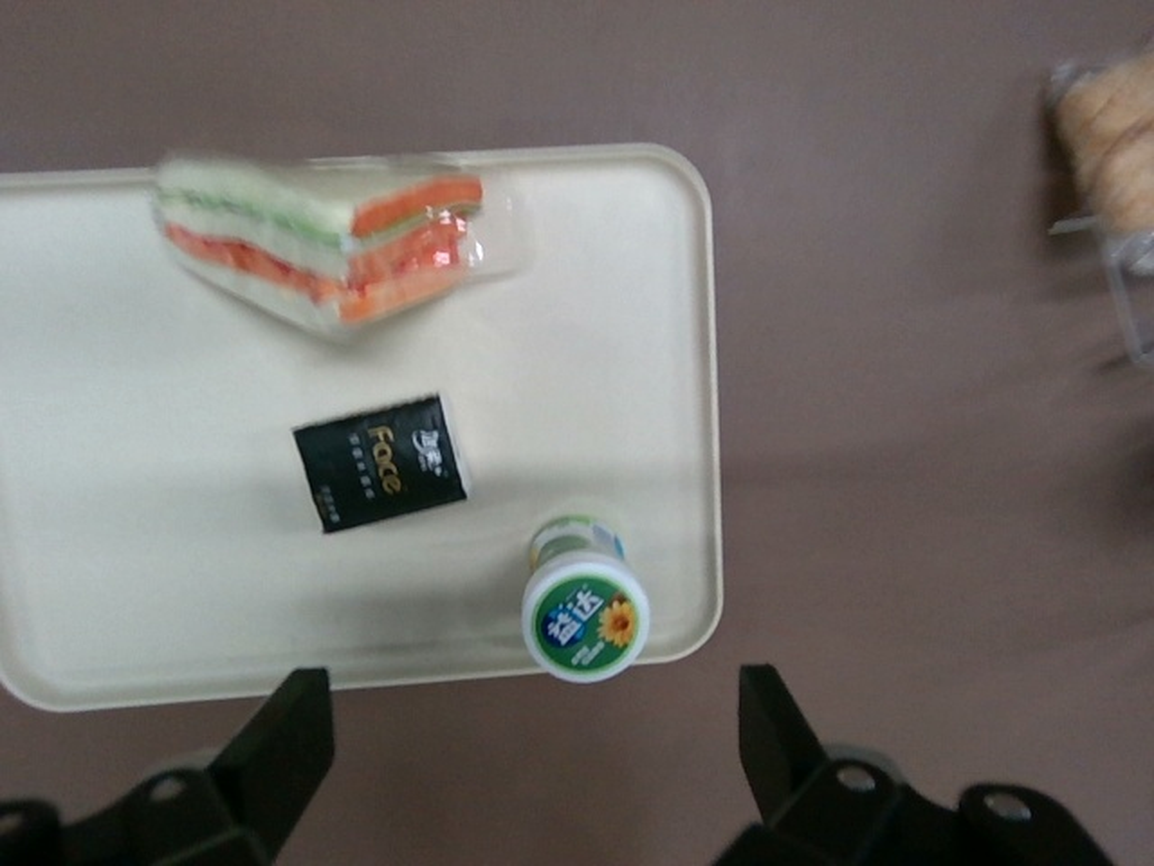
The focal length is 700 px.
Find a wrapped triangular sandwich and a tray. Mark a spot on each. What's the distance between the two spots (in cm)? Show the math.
Wrapped triangular sandwich: at (332, 230), depth ≈ 24.6 cm
Tray: at (109, 596), depth ≈ 36.3 cm
Difference in the image plane ≈ 22.6 cm
Depth difference = 36.3 − 24.6 = 11.7 cm
Distance = √(difference in the image plane² + depth difference²) = √(22.6² + 11.7²) = 25.4 cm
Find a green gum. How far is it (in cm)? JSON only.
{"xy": [585, 612], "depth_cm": 29.3}
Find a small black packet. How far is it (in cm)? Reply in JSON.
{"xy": [379, 462], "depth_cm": 33.2}
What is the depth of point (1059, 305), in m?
0.370
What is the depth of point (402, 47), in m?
0.332
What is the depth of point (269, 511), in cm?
36.1
